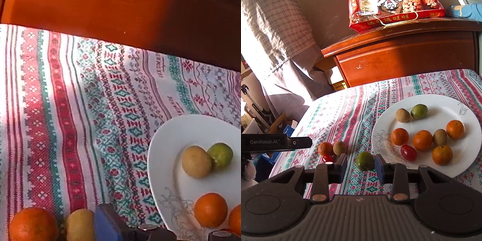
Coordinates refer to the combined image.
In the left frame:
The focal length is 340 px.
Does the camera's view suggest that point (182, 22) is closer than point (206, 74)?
Yes

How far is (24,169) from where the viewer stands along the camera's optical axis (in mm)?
254

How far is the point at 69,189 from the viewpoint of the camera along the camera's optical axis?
0.850 ft

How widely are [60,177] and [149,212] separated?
0.080 m

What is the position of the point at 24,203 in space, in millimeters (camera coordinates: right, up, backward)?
(-68, -61, -237)

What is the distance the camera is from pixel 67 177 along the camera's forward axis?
26.7 centimetres

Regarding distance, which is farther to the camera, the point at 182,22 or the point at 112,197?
the point at 182,22

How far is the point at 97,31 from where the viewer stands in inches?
16.24

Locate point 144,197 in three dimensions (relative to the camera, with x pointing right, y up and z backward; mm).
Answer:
(21, -65, -288)

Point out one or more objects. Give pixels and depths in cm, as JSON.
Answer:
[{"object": "kiwi", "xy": [81, 229], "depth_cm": 21.8}]

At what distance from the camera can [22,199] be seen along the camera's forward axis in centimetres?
23.7

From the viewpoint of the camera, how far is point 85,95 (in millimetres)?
343

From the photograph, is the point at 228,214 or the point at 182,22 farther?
the point at 182,22

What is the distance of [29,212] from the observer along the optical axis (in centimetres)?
20.8

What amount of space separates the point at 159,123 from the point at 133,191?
93mm

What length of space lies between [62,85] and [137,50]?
0.403 feet

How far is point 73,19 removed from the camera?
1.289 feet

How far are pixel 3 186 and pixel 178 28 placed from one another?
1.007 ft
